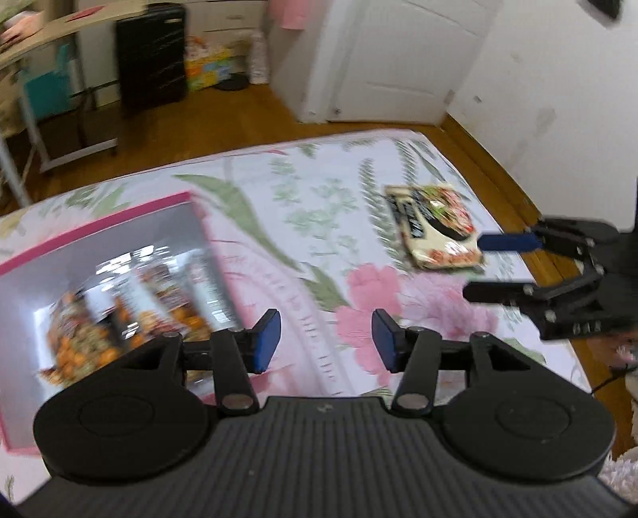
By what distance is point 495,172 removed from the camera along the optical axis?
1.51m

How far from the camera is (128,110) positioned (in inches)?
46.14

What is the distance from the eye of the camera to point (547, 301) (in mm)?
145

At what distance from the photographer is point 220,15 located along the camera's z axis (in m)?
1.18

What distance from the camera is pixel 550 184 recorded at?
47.90 inches

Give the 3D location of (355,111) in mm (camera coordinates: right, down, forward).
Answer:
(173, -698, 1438)

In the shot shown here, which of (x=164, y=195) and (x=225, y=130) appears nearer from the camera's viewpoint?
(x=164, y=195)

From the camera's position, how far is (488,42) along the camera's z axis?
1223mm

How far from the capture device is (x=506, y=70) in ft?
3.99

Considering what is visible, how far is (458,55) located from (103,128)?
6.271 feet

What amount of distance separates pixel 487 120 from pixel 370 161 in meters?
1.38

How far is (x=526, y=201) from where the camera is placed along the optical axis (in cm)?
137.2

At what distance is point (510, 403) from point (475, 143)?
1.89 metres

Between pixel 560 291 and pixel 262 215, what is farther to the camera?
pixel 262 215

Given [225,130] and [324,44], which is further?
[225,130]

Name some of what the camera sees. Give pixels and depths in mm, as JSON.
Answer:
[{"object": "pink box", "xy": [168, 201], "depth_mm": 283}, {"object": "wooden floor", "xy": [223, 120], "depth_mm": 1272}, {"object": "floral bedsheet", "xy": [303, 223], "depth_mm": 436}, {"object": "white door", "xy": [399, 60], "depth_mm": 1242}]

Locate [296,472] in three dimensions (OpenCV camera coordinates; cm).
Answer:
(-0.4, 4.0, 4.1)

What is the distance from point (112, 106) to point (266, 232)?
1.48 m
